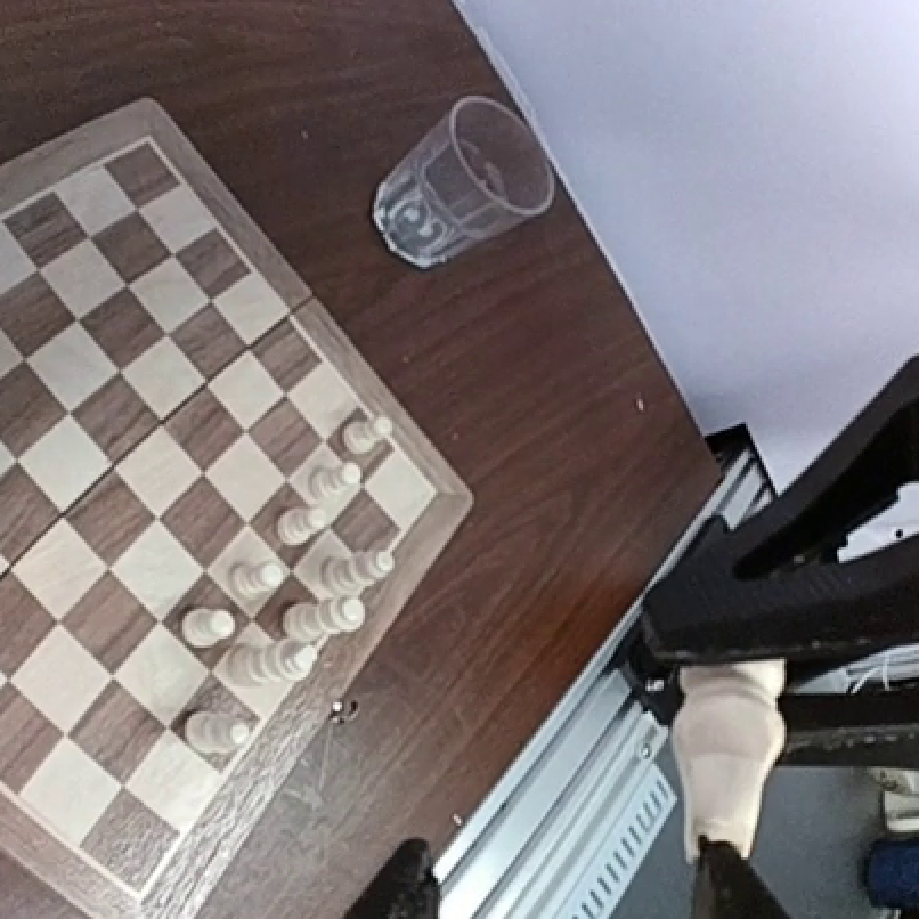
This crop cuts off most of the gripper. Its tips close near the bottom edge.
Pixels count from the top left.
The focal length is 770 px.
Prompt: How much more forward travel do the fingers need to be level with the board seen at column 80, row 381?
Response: 0.201 m.

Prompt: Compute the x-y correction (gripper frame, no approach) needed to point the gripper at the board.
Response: 0.201 m left, 0.010 m up.

